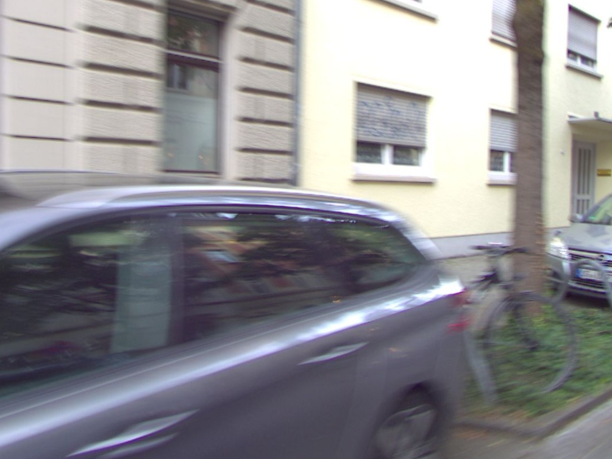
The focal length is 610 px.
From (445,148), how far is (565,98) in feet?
17.7

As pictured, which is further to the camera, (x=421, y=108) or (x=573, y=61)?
(x=573, y=61)

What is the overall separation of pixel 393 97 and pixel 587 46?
8473mm

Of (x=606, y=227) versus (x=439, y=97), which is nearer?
(x=606, y=227)

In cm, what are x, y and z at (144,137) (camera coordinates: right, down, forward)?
(-181, -99, 657)

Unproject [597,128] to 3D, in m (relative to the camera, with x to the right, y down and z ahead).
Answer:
(7.52, -2.57, 16.55)

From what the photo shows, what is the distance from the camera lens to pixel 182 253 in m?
3.32

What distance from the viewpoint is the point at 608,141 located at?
17737 mm

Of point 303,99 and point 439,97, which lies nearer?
point 303,99

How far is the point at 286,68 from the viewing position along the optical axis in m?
8.10

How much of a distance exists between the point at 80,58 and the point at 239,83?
2144 millimetres

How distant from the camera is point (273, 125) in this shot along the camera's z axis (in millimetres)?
7962

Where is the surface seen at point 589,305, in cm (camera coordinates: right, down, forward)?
(345, 89, 790)

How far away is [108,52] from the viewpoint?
6166mm

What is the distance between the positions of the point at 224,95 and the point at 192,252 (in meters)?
4.66

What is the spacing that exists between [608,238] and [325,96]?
4081mm

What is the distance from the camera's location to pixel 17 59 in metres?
5.64

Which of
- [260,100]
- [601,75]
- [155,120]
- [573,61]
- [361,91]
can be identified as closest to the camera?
[155,120]

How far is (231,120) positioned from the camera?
24.9ft

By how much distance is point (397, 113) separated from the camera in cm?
1040

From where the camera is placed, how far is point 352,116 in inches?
370

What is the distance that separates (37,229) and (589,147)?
18112 mm

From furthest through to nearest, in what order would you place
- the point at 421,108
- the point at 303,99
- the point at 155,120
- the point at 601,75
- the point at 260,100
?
the point at 601,75
the point at 421,108
the point at 303,99
the point at 260,100
the point at 155,120
